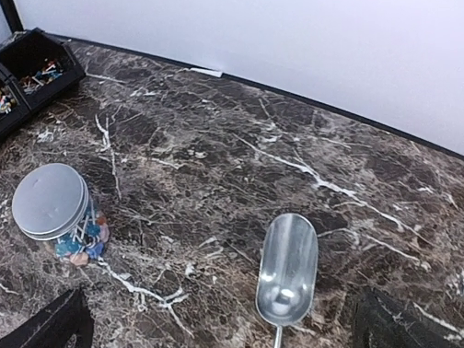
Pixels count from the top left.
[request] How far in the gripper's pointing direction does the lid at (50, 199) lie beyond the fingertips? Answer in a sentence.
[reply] Along the tool axis, the lid at (50, 199) sits beyond the tool tip by 16.9 centimetres.
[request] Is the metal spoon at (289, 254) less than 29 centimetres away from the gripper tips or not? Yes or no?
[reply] Yes
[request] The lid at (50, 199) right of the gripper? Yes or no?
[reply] No
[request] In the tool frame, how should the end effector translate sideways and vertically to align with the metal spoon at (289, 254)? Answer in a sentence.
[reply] The sideways and vertical offset from the gripper's axis to the metal spoon at (289, 254) is 6.6 centimetres to the right and 13.2 centimetres down.
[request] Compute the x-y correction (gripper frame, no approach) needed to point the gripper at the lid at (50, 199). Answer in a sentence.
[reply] The sideways and vertical offset from the gripper's axis to the lid at (50, 199) is 17.1 centimetres to the left and 7.9 centimetres down.
